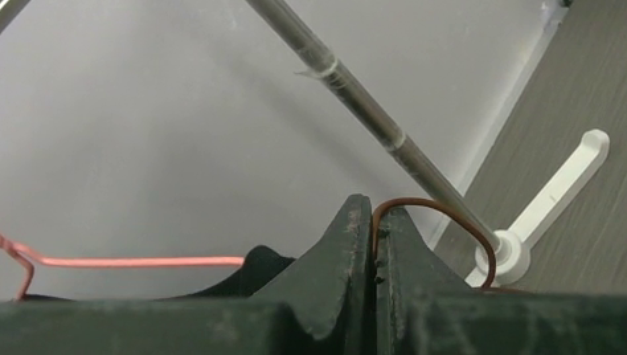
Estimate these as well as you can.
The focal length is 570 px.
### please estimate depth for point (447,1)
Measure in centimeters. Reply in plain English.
From the lens, point (447,1) is about 71.9 centimeters away.

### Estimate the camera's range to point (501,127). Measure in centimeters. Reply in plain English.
Relative to the camera, point (501,127) sits at a depth of 77.9 centimeters.

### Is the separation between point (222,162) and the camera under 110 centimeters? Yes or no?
yes

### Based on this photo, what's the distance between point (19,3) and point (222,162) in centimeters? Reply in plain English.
Taking depth into account, point (19,3) and point (222,162) are 30.3 centimeters apart.

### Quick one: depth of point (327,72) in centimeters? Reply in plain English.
Seen from the camera, point (327,72) lies at a depth of 43.0 centimeters.

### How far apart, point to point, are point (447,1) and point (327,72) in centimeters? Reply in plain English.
In the real scene, point (447,1) and point (327,72) are separated by 36.5 centimeters, point to point.

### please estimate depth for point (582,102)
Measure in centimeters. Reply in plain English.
The depth of point (582,102) is 70.4 centimeters.

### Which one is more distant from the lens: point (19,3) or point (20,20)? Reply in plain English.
Of point (19,3) and point (20,20), the one farther from the camera is point (20,20).

